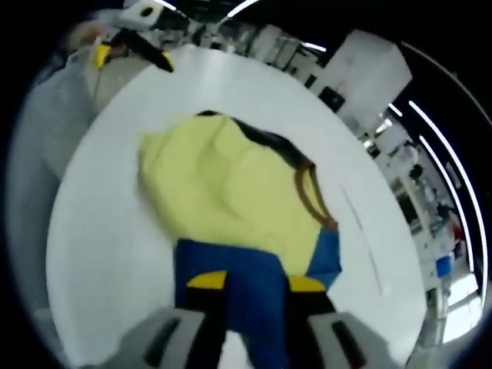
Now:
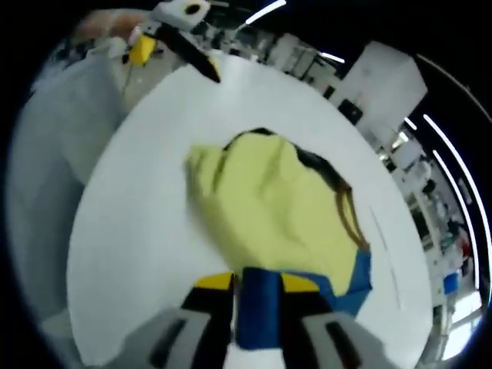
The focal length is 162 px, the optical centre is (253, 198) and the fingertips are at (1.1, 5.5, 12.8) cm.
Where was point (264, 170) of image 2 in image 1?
[203, 150]
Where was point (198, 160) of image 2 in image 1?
[144, 148]
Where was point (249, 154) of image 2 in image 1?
[188, 135]
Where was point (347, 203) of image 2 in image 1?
[310, 180]
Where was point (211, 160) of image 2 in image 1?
[154, 146]
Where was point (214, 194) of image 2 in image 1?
[153, 181]
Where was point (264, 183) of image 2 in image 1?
[202, 161]
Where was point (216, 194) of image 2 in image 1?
[154, 180]
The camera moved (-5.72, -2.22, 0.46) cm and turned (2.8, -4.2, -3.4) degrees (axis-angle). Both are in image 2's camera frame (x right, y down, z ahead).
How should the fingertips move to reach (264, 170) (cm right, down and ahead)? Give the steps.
Same point in image 1: (203, 150)
Lens distortion: too large to triangulate
Depth by eye ≈ 18.9 cm
Right of the camera = (x - centre x) · depth / focal length = (264 - 253) · 18.9 / 162 = 1.3 cm
Down from the camera = (y - centre y) · depth / focal length = (170 - 198) · 18.9 / 162 = -3.3 cm
Offset = (right, down, depth) - fingertips = (1.3, -3.3, 18.9) - (1.1, 5.5, 12.8) = (0.2, -8.8, 6.1) cm
Would closing now pinch that exact spot? no
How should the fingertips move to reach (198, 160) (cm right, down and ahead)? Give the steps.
Same point in image 1: (144, 148)
Lens distortion: too large to triangulate
Depth by eye ≈ 17.2 cm
Right of the camera ≈ -6.2 cm
Down from the camera ≈ -4.3 cm
Offset = (right, down, depth) - fingertips = (-6.2, -4.3, 17.2) - (1.1, 5.5, 12.8) = (-7.3, -9.8, 4.4) cm
Would closing now pinch that exact spot? no
